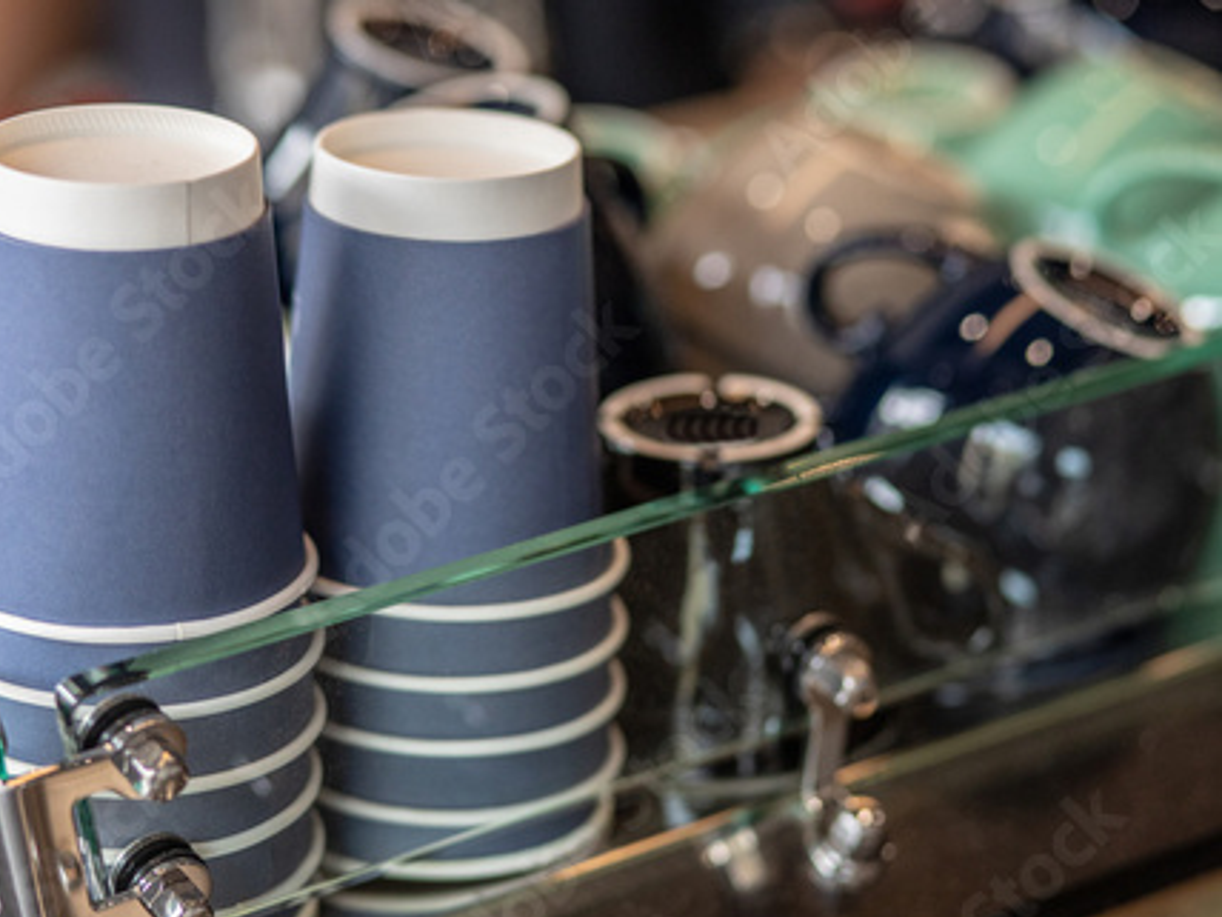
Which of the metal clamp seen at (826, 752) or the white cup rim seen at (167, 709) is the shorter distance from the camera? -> The white cup rim.
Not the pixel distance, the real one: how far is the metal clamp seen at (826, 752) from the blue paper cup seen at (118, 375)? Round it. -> Approximately 0.24 meters.
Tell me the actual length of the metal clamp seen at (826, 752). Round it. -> Approximately 0.08 meters.
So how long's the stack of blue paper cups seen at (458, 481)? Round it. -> Approximately 0.19 meters.
